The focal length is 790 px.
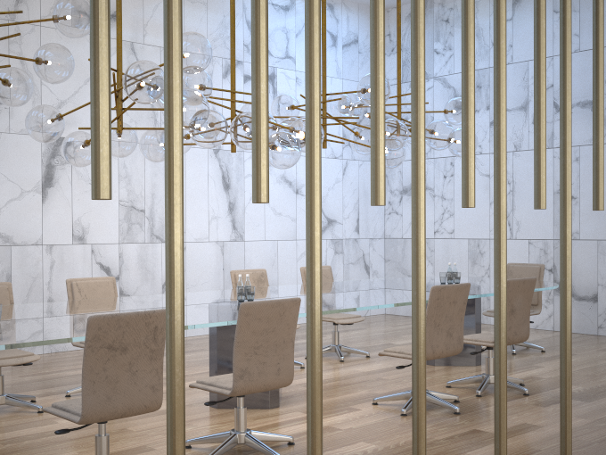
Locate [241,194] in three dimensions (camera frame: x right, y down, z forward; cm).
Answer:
(-85, -47, 1100)

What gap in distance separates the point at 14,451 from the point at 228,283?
5.92 meters

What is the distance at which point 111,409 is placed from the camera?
4116 millimetres

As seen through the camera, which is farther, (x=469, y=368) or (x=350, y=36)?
(x=350, y=36)

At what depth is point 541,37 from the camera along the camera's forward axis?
61.0 inches

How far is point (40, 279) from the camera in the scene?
29.3 feet

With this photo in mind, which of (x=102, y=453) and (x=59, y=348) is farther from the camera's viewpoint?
(x=59, y=348)

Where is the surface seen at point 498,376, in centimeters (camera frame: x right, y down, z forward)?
(36, 27, 145)

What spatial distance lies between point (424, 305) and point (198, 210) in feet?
30.6

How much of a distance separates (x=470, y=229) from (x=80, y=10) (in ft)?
26.2

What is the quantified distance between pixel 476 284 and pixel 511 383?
1622mm

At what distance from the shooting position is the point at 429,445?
17.1ft

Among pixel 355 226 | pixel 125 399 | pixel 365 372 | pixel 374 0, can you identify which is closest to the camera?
pixel 374 0

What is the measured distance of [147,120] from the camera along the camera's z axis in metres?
9.94

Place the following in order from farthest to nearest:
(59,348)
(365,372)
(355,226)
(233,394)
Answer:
(355,226) → (59,348) → (365,372) → (233,394)

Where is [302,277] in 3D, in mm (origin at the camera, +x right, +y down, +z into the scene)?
(-7, 553, 8827)

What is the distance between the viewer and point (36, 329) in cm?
465

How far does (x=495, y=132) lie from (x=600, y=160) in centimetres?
38

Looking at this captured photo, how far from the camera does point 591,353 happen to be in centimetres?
899

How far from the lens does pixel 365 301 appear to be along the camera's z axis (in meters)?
6.35

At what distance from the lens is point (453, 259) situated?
39.8 ft

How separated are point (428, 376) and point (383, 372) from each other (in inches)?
17.6

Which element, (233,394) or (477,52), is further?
(477,52)
